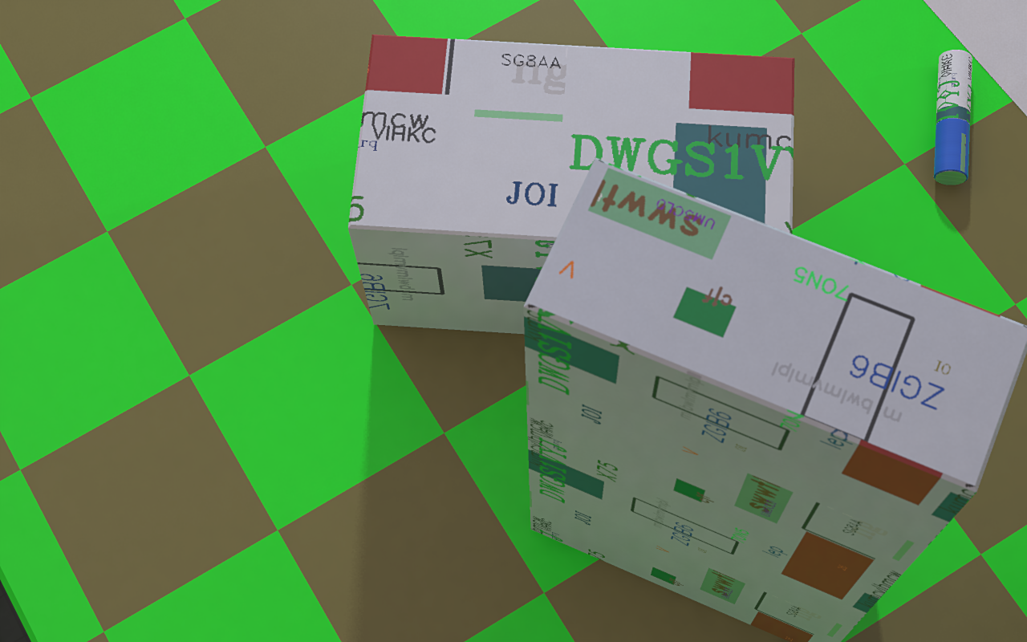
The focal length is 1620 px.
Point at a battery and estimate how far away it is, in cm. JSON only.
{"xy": [953, 117], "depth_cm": 51.3}
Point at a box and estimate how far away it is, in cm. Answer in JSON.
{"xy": [525, 151], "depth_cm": 44.2}
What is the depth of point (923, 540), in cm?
33.6
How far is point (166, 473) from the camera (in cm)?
48.5
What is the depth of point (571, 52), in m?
0.45
